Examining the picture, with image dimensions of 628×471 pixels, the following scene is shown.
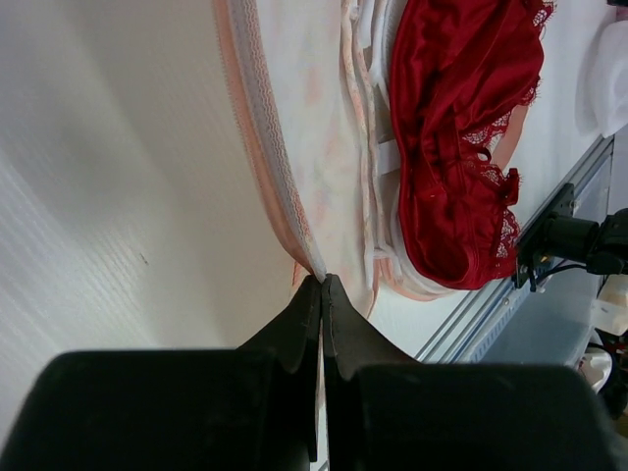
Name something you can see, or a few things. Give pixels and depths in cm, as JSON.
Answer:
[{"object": "laundry bag", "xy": [293, 108], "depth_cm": 23.6}]

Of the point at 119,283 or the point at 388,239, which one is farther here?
the point at 388,239

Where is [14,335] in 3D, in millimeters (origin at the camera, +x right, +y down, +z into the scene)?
(-140, 46, 174)

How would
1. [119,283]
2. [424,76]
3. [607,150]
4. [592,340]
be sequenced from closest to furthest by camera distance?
[119,283], [424,76], [607,150], [592,340]

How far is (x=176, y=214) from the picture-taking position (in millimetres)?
210

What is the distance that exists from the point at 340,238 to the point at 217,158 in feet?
0.389

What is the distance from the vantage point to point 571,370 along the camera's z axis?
0.109 feet

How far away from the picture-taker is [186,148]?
20.4 centimetres

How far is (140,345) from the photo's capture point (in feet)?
0.706

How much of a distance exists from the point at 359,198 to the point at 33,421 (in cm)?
27.7

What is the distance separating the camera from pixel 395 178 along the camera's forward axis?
0.308 meters

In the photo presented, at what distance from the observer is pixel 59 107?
163mm

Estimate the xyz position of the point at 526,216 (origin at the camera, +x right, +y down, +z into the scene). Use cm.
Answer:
(29.4, -2.8, 53.9)

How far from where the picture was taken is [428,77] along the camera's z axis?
27.6 cm

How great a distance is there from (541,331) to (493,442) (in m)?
0.808

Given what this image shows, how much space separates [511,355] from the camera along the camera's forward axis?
63.3cm

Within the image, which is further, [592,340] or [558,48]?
[592,340]

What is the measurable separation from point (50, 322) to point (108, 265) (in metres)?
0.036
